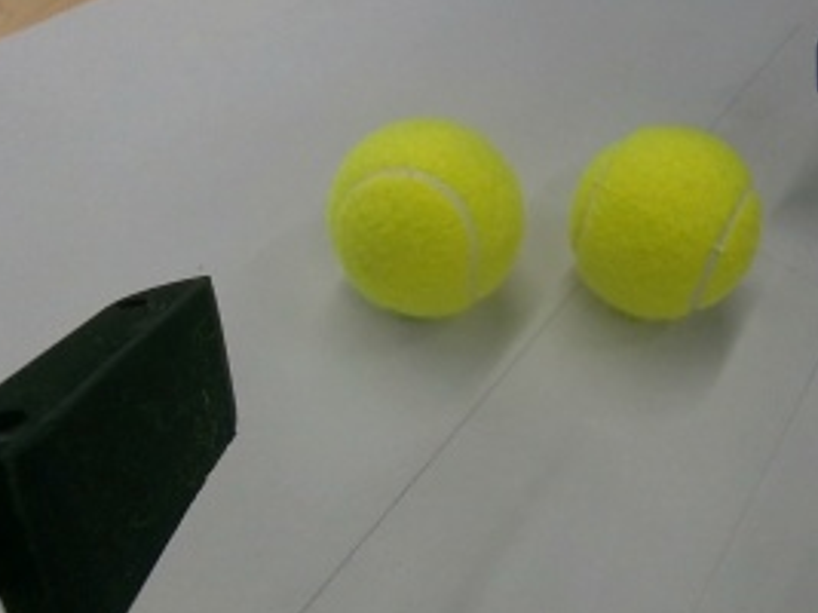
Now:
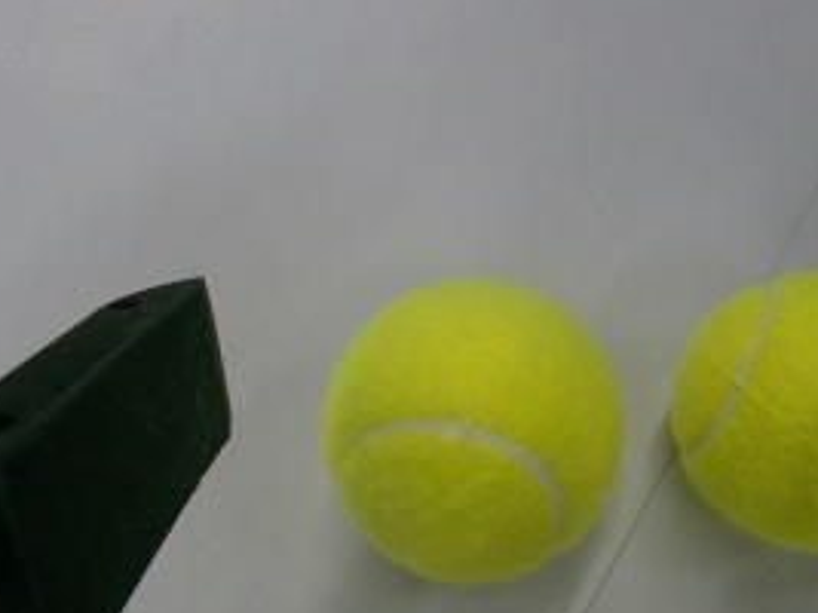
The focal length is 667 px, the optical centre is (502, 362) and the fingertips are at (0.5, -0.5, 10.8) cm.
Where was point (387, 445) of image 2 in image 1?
[366, 186]
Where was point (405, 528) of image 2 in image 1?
[373, 240]
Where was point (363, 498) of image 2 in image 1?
[348, 227]
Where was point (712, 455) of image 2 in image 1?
[586, 239]
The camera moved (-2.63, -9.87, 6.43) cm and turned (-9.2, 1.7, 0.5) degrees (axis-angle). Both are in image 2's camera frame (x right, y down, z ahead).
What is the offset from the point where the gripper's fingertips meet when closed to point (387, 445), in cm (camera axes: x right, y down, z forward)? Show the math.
Same point in image 1: (366, 186)
Lens distortion: small
Corrected for the turn = (366, 186) rotated by (9.2, -1.7, -0.5) degrees = (335, 65)
Parallax in y = 65 - 445 = -380 px
Pixels from centre = 65 - 362 = -297 px
Depth = (focal length * move down - pixels from centre * move ahead) / parallax = (667 * (-9.87) - (-297) * 6.43) / (-380) = (-6583.29 - (-1909.71)) / (-380) = -4673.58 / (-380) = 12.3 cm
Right of the camera = (x - centre x) * depth / focal length = (387 - 502) * 12.3 / 667 = -2.1 cm
Down from the camera = (y - centre y) * depth / focal length = (445 - 362) * 12.3 / 667 = 1.5 cm
From the fingertips = (right, down, depth) - fingertips = (-2.1, 1.5, 12.3) - (0.5, -0.5, 10.8) = (-2.6, 2.0, 1.5) cm
Would the fingertips close on that exact spot? no
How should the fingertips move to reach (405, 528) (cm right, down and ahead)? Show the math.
Same point in image 1: (373, 240)
Lens distortion: small
Corrected for the turn = (373, 240) rotated by (9.2, -1.7, -0.5) degrees = (345, 125)
Parallax in y = 125 - 528 = -403 px
Pixels from centre = 125 - 362 = -237 px
Depth = (focal length * move down - pixels from centre * move ahead) / parallax = (667 * (-9.87) - (-237) * 6.43) / (-403) = (-6583.29 - (-1523.91)) / (-403) = -5059.38 / (-403) = 12.6 cm
Right of the camera = (x - centre x) * depth / focal length = (405 - 502) * 12.6 / 667 = -1.8 cm
Down from the camera = (y - centre y) * depth / focal length = (528 - 362) * 12.6 / 667 = 3.1 cm
From the fingertips = (right, down, depth) - fingertips = (-1.8, 3.1, 12.6) - (0.5, -0.5, 10.8) = (-2.3, 3.6, 1.8) cm
Would the fingertips close on that exact spot? no
